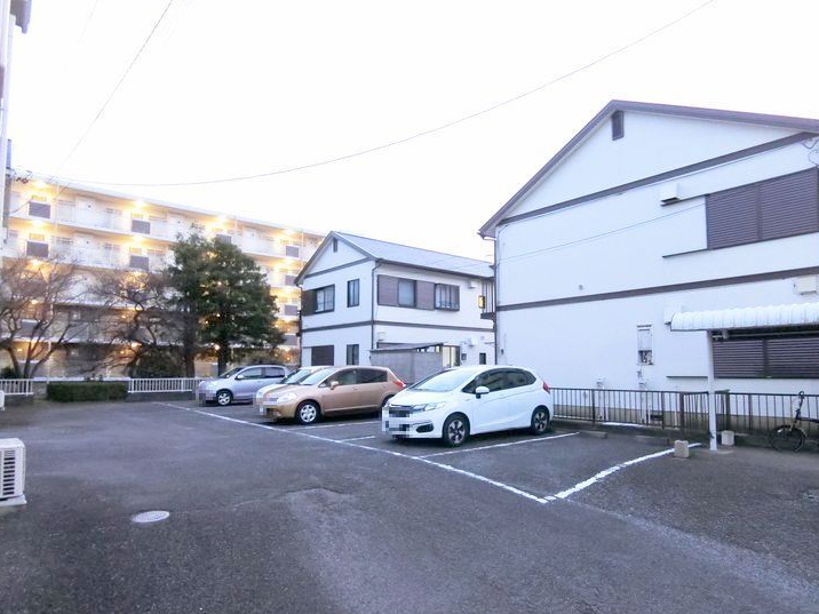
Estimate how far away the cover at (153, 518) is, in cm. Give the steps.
Opposite edges: (131, 520), (170, 514)
Real size: about 38.9 cm
Size in the image = sqrt((170 - 131)^2 + (520 - 514)^2) = 39 px
Focal length: about 500 px
Depth = focal length * real size / size in the image = 500 * 38.9 / 39 = 498.7 cm
